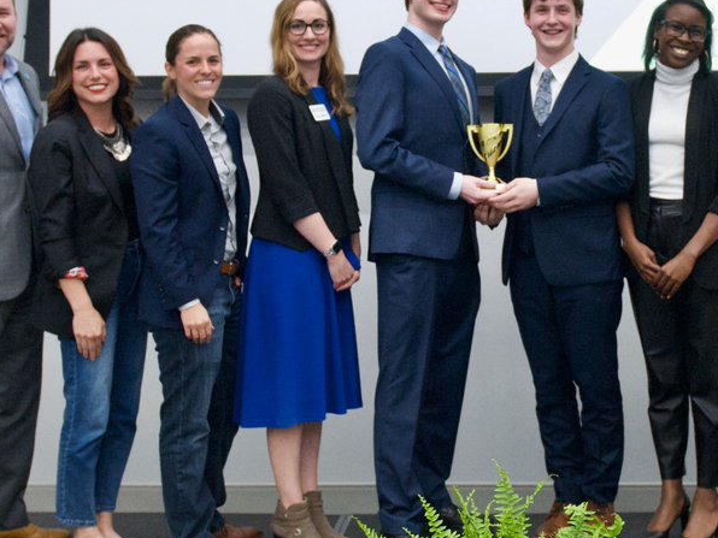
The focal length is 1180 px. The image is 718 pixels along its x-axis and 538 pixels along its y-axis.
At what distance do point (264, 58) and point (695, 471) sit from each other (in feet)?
6.92

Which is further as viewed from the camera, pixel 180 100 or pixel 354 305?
pixel 354 305

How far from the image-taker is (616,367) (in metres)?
3.46

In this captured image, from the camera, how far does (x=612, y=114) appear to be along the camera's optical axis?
3347 millimetres

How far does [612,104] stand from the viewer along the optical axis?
11.0 feet

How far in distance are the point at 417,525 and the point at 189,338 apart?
848 mm

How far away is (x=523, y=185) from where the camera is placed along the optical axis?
3308 millimetres

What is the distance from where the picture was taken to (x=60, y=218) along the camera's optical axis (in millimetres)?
3324

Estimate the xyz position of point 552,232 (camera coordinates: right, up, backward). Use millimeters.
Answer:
(563, 104, -3391)

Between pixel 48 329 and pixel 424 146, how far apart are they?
1.17 meters

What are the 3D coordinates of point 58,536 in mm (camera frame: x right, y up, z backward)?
(-927, -826, -3828)

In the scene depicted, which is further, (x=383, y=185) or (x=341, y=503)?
(x=341, y=503)

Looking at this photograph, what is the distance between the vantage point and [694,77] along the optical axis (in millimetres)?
3374

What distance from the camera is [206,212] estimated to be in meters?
3.36

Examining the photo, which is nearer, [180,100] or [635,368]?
[180,100]

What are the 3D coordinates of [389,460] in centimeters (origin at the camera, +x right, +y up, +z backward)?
(9, -54, -341)

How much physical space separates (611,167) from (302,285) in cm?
94

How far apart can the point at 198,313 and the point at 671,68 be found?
154 cm

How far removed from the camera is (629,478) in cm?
423

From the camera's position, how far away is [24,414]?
11.8 ft

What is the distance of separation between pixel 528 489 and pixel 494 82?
1.47 metres
